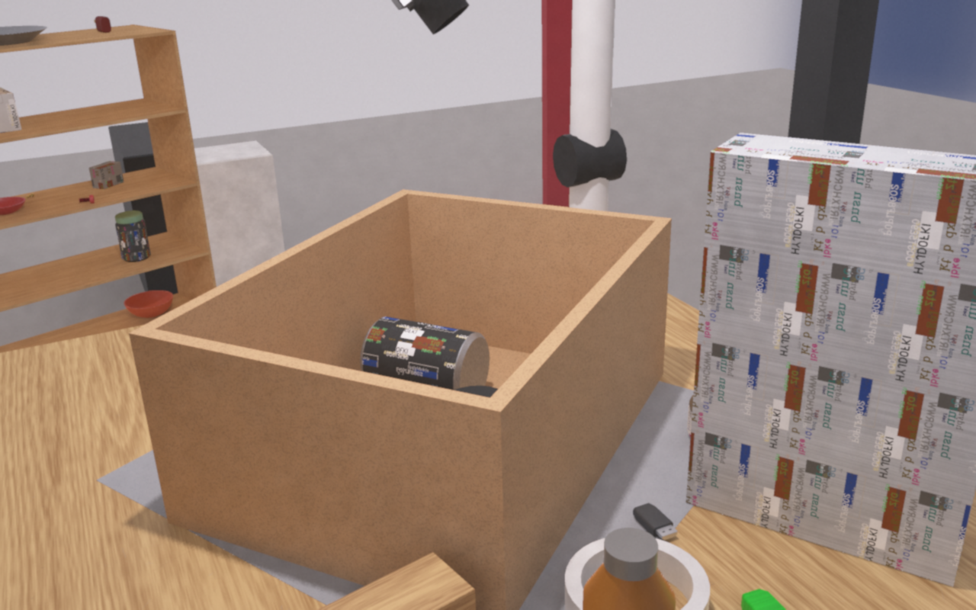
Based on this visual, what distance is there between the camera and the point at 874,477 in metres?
0.636

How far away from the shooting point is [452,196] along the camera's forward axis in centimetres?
96.1

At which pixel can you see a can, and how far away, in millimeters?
(425, 354), 853 millimeters

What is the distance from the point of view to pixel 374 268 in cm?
93.5

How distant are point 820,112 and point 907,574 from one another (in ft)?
7.055

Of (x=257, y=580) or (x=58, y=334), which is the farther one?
(x=58, y=334)

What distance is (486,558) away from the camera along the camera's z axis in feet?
1.937

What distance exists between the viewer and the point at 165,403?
2.207 ft

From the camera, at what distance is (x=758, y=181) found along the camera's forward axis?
0.607 m

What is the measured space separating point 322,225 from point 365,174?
2.432ft

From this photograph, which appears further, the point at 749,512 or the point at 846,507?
the point at 749,512

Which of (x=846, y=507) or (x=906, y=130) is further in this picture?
(x=906, y=130)

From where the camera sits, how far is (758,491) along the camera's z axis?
692mm

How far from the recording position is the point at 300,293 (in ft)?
2.707

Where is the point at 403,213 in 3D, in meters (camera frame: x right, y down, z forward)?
(-0.091, -0.099, 0.974)

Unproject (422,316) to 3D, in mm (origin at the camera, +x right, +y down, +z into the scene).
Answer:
(-75, 14, 1029)

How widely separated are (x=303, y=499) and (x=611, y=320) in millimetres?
279

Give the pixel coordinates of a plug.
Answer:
[654, 521]

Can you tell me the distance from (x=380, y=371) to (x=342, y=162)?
360.5 cm
